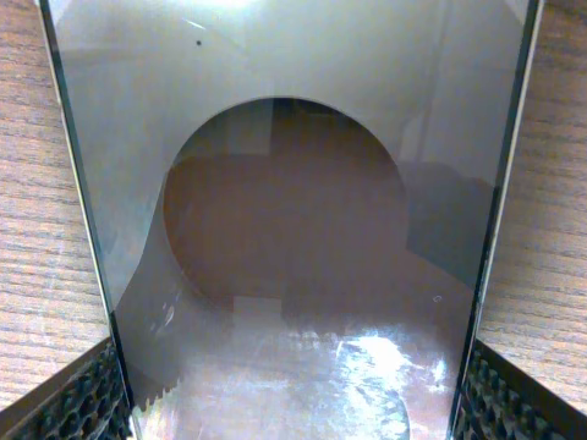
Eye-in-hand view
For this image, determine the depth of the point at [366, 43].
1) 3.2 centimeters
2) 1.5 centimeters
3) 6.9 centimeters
3
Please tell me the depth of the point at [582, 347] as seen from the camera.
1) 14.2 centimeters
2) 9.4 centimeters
2
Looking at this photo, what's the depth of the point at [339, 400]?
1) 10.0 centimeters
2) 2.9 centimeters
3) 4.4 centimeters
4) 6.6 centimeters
1
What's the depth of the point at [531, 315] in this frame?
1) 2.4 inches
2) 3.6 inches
2
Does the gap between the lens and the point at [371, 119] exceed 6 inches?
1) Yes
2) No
2
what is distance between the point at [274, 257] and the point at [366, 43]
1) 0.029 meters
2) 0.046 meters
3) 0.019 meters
2
